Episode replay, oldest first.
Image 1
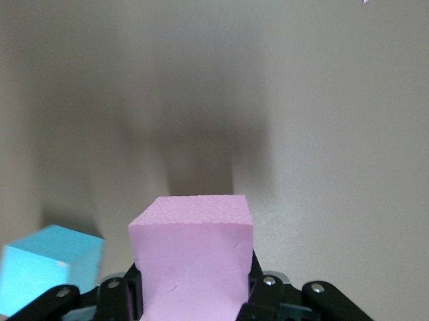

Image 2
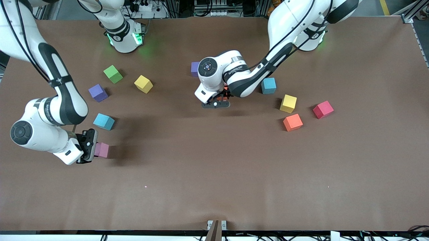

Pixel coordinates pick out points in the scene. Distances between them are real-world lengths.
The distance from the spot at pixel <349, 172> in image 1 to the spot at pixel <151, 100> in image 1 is 20.2 cm.
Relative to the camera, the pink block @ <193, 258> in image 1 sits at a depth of 11.7 cm.
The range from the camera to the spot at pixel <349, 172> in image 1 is 24.2 cm.
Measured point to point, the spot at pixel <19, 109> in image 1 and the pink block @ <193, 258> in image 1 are 26.1 cm apart.
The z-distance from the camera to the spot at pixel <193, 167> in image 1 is 25.4 cm.
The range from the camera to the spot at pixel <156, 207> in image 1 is 14.6 cm.
